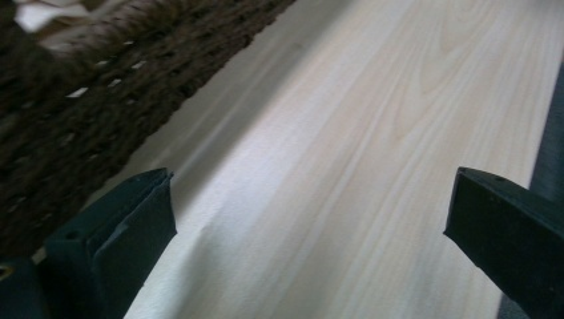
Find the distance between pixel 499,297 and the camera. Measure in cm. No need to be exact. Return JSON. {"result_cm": 13}
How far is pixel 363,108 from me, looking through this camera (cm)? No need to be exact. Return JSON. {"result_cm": 17}
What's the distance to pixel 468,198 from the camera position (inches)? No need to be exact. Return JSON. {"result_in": 3}
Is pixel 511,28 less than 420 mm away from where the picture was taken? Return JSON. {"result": true}
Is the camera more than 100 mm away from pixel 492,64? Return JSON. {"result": true}
